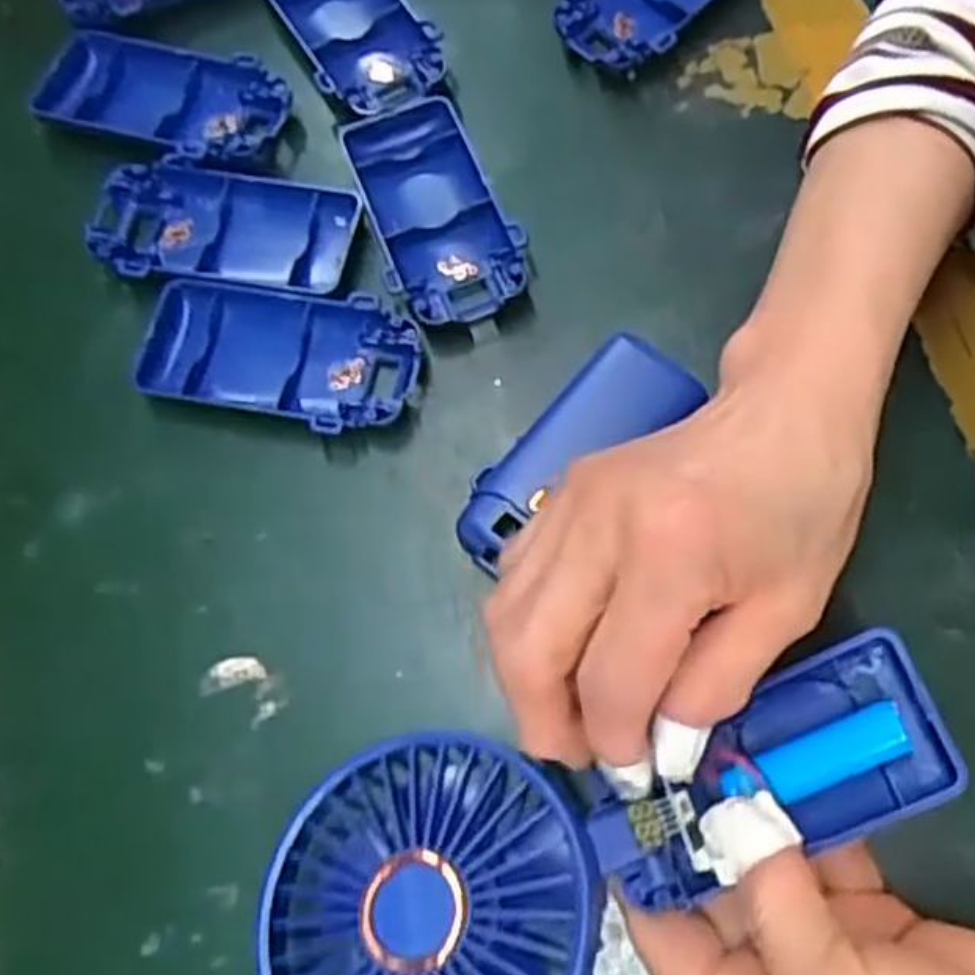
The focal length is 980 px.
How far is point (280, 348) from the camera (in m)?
0.337
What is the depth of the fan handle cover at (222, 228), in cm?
36.4
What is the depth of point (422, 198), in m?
0.358
